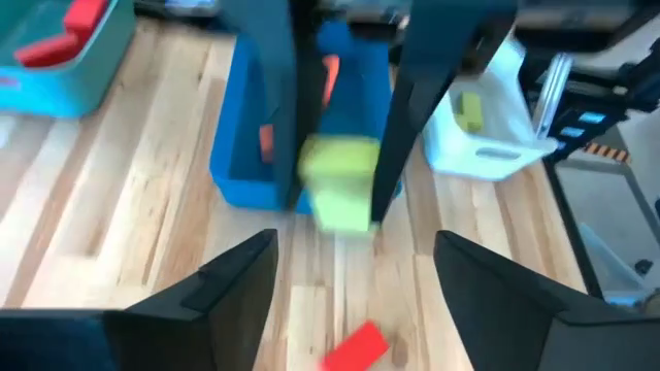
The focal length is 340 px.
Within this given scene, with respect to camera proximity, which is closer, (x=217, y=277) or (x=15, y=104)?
(x=217, y=277)

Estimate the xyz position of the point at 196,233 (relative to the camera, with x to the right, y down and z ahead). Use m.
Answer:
(-0.136, 0.045, 0.334)

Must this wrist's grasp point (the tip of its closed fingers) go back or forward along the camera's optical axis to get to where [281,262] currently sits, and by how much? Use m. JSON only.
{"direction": "forward", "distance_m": 0.229}

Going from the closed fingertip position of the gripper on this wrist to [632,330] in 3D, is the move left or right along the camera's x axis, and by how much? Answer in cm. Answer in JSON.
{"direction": "right", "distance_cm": 3.1}

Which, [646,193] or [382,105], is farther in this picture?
[646,193]

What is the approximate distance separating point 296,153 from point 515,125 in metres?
0.428

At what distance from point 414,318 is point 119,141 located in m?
0.367

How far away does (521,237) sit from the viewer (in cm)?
41.7

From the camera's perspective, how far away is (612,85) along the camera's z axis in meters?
0.604

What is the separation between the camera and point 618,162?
6.222 feet

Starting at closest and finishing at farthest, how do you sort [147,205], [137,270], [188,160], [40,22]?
[137,270], [147,205], [188,160], [40,22]

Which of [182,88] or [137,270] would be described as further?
[182,88]

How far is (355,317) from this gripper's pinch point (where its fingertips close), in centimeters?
24.4

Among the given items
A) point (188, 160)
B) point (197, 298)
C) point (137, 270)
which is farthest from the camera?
point (188, 160)

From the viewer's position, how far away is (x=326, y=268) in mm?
346

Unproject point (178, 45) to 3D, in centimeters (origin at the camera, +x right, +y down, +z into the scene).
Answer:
(-20.7, -19.3, 44.7)

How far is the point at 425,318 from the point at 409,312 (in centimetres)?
1.7

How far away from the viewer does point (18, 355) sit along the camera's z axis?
0.036 meters

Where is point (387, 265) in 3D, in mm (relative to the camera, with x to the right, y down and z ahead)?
(60, 83, 362)

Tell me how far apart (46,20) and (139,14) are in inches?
4.11

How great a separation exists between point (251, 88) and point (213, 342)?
41.1 cm

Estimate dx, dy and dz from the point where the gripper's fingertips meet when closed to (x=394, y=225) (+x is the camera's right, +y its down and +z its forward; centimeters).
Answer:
(6.2, 2.3, 27.8)

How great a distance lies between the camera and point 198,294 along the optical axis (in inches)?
2.52

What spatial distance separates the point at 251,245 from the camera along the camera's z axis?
0.091 meters

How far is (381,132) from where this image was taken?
1.336 feet

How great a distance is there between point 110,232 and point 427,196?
347 millimetres

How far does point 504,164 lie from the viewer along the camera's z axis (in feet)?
1.350
